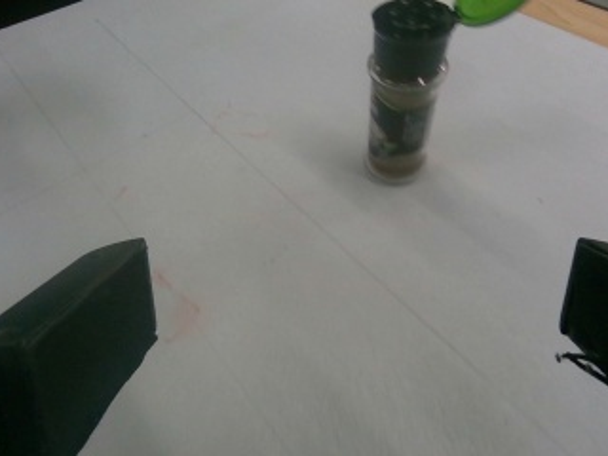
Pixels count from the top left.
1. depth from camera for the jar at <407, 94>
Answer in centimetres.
21.8 cm.
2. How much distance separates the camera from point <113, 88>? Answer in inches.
14.0 in.
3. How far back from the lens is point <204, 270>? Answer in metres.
0.247 m.
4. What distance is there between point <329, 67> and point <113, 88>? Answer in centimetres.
18.5 cm.
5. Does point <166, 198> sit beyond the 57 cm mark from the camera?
No.
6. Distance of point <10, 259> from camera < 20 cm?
No.
